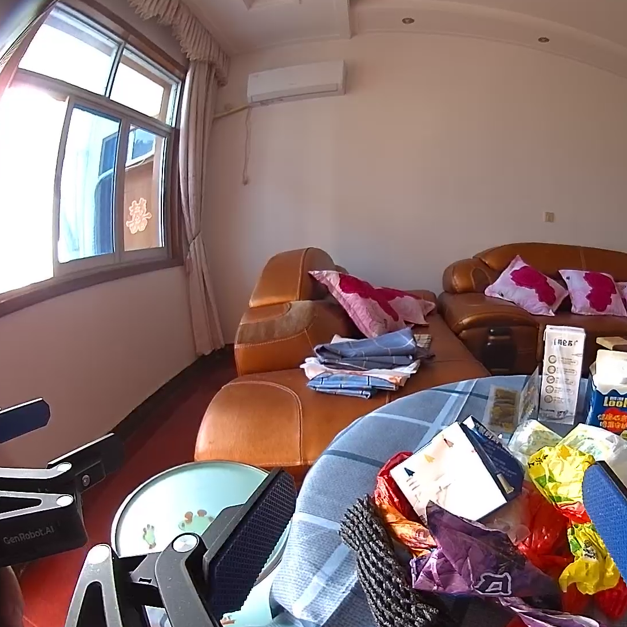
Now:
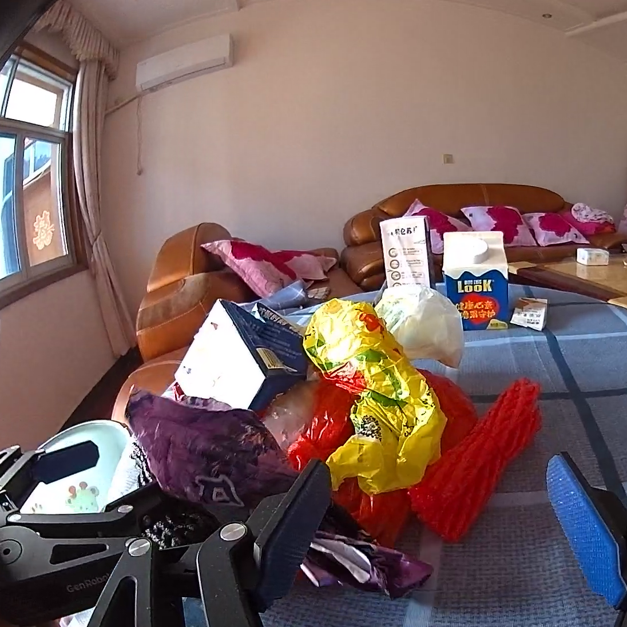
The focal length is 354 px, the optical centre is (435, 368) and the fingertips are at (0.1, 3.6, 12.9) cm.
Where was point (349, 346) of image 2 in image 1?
[579, 489]
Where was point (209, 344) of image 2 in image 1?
[439, 455]
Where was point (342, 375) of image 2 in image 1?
[571, 509]
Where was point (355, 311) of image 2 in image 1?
[584, 462]
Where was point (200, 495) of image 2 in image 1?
[478, 585]
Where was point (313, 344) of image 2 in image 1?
[541, 476]
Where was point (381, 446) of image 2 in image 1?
[598, 564]
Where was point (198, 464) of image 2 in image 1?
[488, 565]
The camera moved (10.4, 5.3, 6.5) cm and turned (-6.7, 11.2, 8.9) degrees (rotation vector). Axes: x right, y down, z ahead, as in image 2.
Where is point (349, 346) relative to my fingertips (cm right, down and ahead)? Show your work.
Match in image 1: (579, 489)
Lens distortion: too large to triangulate
Depth ≈ 16.8 cm
Right of the camera = (x − centre x) × depth / focal length = (349 − 435) × 16.8 / 354 = -4.1 cm
Down from the camera = (y − centre y) × depth / focal length = (346 − 368) × 16.8 / 354 = -1.0 cm
From the fingertips = (right, down, depth) − fingertips = (-4.1, -1.0, 16.8) − (0.1, 3.6, 12.9) = (-4.2, -4.6, 3.9) cm
Between the fingers? no
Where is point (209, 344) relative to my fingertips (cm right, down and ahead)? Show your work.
Match in image 1: (439, 455)
Lens distortion: too large to triangulate
Depth ≈ 18.9 cm
Right of the camera ≈ -14.2 cm
Down from the camera ≈ -1.5 cm
From the fingertips = (right, down, depth) − fingertips = (-14.2, -1.5, 18.9) − (0.1, 3.6, 12.9) = (-14.3, -5.1, 6.0) cm
Between the fingers? no
